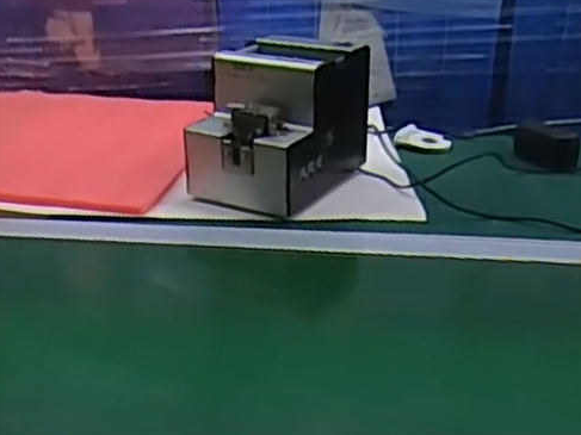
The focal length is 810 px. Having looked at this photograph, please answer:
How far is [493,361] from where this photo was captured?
1.293 metres

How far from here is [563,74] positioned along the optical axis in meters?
1.171

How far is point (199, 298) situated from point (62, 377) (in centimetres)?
26.3

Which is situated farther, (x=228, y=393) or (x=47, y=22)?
(x=228, y=393)

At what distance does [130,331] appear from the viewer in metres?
1.364

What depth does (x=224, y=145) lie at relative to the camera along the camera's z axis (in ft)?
2.657

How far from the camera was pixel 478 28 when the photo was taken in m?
1.145

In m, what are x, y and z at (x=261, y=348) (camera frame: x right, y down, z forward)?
(-0.049, 0.225, 1.383)

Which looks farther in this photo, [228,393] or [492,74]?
[228,393]

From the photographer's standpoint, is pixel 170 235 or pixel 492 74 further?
pixel 492 74

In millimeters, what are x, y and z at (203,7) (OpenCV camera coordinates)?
(-124, -300, 1149)

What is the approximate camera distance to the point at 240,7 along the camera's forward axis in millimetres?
1154

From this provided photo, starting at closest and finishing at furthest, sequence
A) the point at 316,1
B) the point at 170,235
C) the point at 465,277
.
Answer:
1. the point at 170,235
2. the point at 316,1
3. the point at 465,277

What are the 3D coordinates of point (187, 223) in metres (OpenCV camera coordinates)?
(-0.105, 0.006, 0.828)

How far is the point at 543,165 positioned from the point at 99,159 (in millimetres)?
554

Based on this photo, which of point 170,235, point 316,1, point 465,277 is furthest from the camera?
point 465,277

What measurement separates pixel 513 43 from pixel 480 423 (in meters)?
0.595

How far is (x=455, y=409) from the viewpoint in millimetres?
1314

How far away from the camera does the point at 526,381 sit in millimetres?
1270

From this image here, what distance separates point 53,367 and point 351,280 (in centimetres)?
51.9

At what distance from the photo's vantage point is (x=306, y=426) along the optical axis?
1382mm

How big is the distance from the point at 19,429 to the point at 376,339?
2.018 feet

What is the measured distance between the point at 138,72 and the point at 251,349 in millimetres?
508
